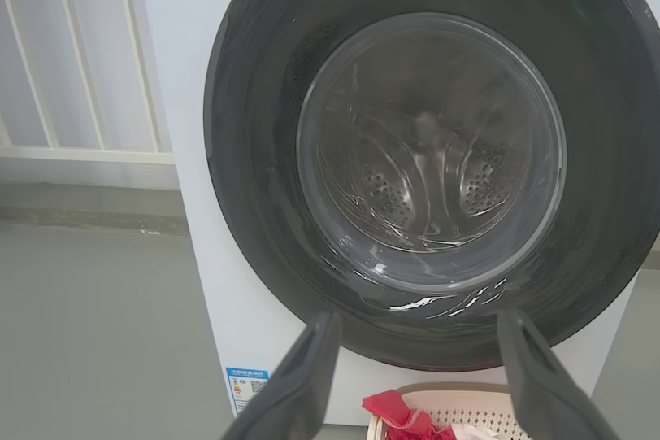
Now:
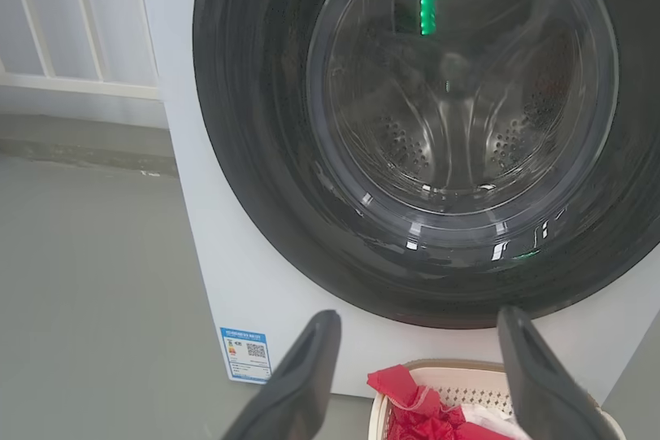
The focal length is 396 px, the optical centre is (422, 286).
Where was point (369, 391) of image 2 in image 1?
[364, 416]
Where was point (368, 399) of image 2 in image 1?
[362, 427]
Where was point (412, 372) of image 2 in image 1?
[404, 396]
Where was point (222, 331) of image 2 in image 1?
[227, 371]
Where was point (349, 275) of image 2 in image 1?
[343, 309]
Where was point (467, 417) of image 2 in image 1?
[458, 436]
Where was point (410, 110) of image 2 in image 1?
[390, 163]
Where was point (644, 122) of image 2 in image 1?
[586, 161]
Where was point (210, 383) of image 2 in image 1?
[215, 425]
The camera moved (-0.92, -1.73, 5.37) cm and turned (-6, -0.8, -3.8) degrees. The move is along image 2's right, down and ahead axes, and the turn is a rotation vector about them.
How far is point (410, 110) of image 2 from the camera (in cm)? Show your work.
Match in image 1: (390, 163)
Lens distortion: small
Without the rotation = (390, 163) rotated by (6, 0.8, 3.8) degrees = (404, 114)
Parallax in x = 404 − 410 = -6 px, too small to triangulate
Depth ≈ 42.7 cm
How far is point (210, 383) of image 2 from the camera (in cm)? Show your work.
Match in image 1: (215, 425)
Lens distortion: small
Without the rotation = (215, 425) rotated by (6, 0.8, 3.8) degrees = (221, 366)
Parallax in y = 366 − 383 = -17 px
Pixels from centre = 366 − 286 = 80 px
Depth = (focal length × move down − pixels from centre × move ahead) ÷ parallax = (396 × (-1.73) − 80 × 5.37) ÷ (-17) = (-685.08 − 429.6) ÷ (-17) = -1114.68 ÷ (-17) = 65.6 cm
